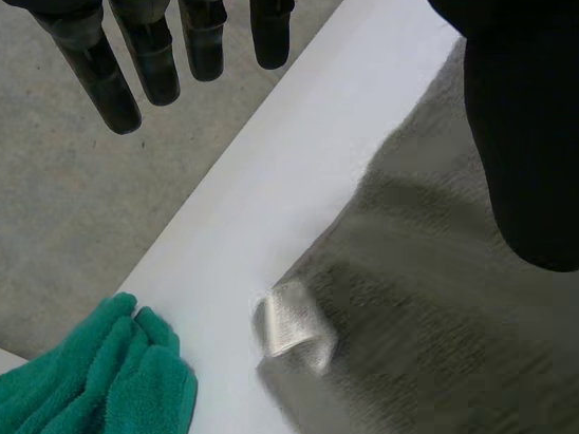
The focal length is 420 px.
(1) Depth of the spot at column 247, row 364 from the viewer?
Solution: 0.249 meters
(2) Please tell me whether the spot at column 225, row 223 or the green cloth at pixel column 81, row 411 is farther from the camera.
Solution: the spot at column 225, row 223
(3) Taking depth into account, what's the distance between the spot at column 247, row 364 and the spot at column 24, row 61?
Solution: 0.513 meters
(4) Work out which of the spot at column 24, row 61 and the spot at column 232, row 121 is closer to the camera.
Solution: the spot at column 24, row 61
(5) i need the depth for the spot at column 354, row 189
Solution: 0.278 meters
